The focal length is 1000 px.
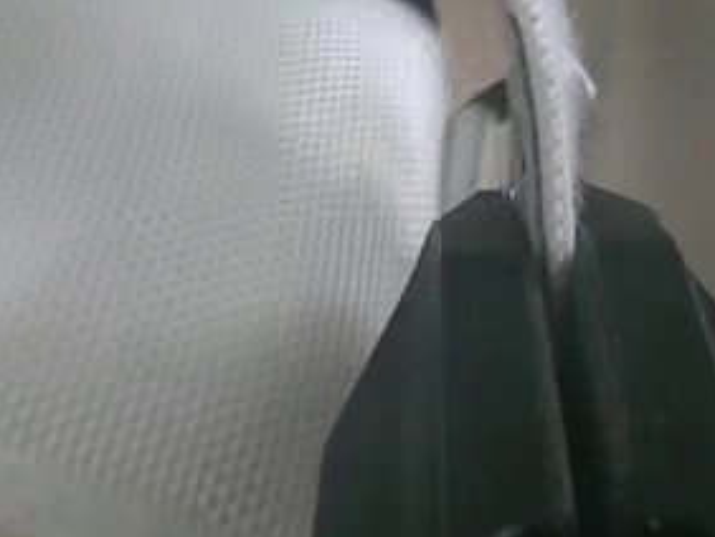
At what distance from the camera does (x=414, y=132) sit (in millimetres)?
125

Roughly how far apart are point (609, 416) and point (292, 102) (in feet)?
0.208

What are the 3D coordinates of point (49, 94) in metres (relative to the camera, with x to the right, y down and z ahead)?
(-0.032, -0.018, 0.105)

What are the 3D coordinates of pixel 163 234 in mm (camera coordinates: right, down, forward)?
(-18, -3, 96)

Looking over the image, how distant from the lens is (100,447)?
8.1 cm

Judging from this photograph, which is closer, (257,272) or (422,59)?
(257,272)

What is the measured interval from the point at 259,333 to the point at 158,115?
0.099 ft

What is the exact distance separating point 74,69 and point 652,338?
0.070 metres

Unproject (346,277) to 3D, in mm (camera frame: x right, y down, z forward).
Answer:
(-1, 1, 100)

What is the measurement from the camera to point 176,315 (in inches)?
3.51

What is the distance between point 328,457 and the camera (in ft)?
0.210

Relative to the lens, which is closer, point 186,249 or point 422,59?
point 186,249

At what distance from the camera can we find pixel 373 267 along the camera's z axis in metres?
0.104

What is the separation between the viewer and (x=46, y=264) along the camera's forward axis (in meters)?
0.090

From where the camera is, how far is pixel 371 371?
0.067m

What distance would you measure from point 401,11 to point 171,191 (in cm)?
5.6

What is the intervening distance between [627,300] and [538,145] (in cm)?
1.4

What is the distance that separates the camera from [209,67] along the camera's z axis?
0.113 metres

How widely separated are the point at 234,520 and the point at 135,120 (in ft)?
0.146

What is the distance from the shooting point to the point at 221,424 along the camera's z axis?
0.084m
